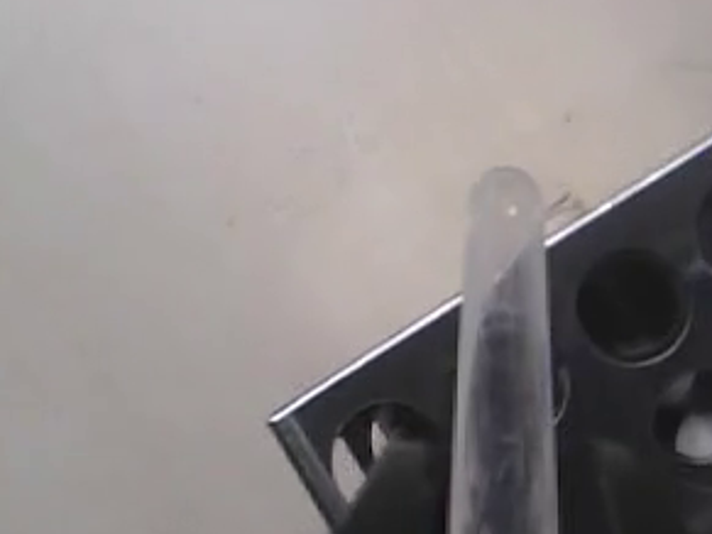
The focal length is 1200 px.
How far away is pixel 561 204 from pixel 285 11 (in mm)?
89

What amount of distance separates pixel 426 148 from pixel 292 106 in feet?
0.122

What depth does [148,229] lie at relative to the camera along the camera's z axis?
32.2cm

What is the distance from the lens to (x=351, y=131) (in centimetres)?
31.2

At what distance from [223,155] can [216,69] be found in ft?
0.075

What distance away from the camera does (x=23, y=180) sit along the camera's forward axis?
13.01 inches

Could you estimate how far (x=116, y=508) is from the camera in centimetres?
31.9

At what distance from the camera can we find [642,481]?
0.106 m

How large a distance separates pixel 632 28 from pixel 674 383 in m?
0.121

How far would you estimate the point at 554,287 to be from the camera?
0.215 metres

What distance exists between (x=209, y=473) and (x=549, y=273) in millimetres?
132

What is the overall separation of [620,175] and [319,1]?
0.299ft

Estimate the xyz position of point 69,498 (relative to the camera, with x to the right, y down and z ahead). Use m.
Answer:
(-0.071, 0.058, 0.322)

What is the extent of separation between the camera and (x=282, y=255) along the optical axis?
1.029 ft

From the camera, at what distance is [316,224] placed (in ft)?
1.025

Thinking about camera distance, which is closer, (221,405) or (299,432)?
(299,432)

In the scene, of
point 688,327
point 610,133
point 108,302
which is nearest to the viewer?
point 688,327

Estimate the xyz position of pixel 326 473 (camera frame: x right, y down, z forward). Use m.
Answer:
(-0.005, 0.037, 0.220)

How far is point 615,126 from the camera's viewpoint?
29.8 cm

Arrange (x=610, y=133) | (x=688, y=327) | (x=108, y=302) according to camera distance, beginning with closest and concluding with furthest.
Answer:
(x=688, y=327), (x=610, y=133), (x=108, y=302)

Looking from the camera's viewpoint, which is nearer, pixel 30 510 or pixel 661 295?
pixel 661 295

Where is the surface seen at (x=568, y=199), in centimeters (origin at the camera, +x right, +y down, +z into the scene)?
(5.3, -1.7, 29.7)

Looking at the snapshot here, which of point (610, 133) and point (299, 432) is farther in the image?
point (610, 133)
